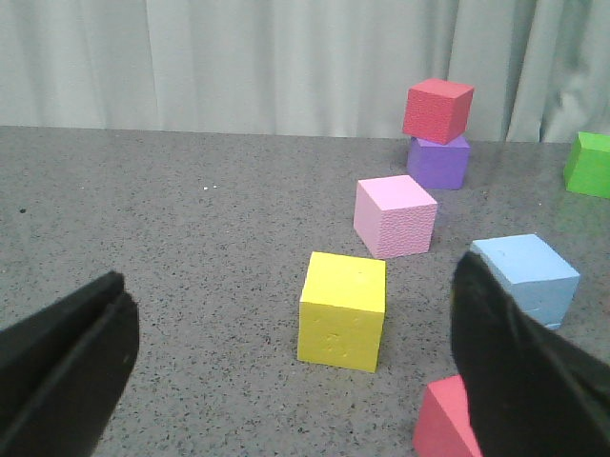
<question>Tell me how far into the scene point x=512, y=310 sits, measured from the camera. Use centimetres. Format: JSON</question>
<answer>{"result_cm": 8.4}</answer>
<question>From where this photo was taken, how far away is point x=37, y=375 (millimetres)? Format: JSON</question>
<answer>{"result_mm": 68}</answer>
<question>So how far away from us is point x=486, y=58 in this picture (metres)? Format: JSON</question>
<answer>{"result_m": 0.677}</answer>
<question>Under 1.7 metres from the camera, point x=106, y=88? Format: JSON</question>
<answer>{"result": true}</answer>
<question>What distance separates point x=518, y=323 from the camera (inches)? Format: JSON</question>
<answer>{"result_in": 3.2}</answer>
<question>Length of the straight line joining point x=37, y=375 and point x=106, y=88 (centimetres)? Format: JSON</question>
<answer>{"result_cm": 72.4}</answer>
